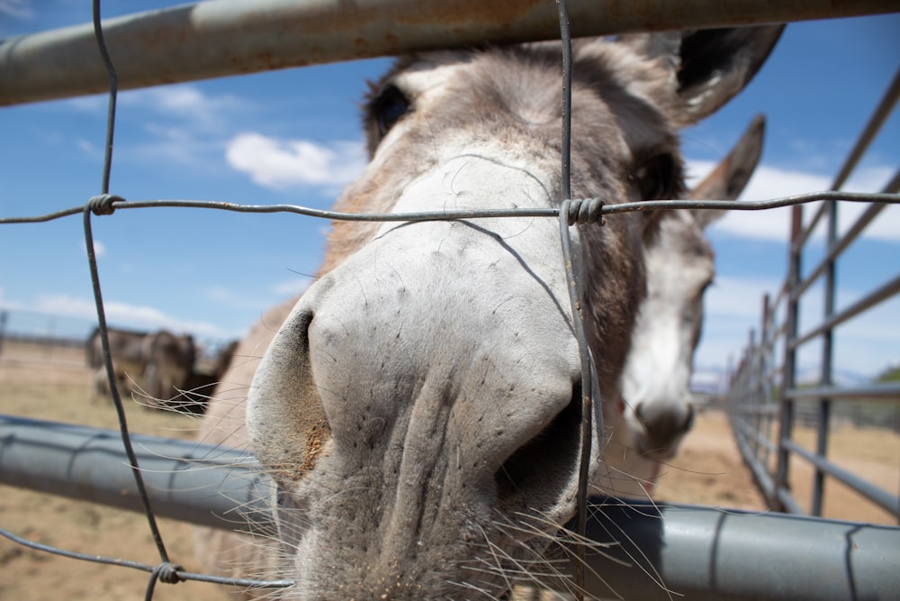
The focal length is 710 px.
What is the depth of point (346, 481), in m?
1.280
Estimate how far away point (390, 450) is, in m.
1.277
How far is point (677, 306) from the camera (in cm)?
366.7
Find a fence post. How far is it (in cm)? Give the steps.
Position in the image: (827, 363)
Opposite edges: (819, 514), (832, 201)
Size in the image = √((832 − 819)² + (514 − 201)²) = 313 px
Actual size ≈ 145.0 cm
Depth = focal length × actual size / size in the image = 710 × 145.0 / 313 = 328.9 cm
